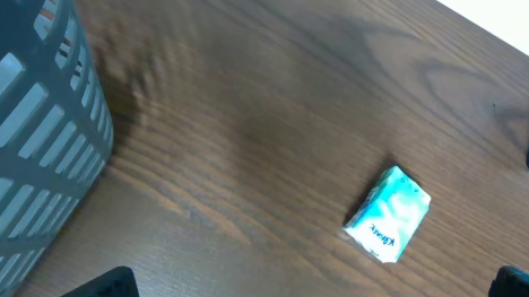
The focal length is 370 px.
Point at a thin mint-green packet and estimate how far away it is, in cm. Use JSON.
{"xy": [382, 225], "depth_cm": 32.8}
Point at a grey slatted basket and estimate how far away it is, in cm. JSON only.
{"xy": [28, 114], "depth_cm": 18.4}
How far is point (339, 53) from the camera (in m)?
0.394
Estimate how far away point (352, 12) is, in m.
0.411
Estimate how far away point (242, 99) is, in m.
0.354
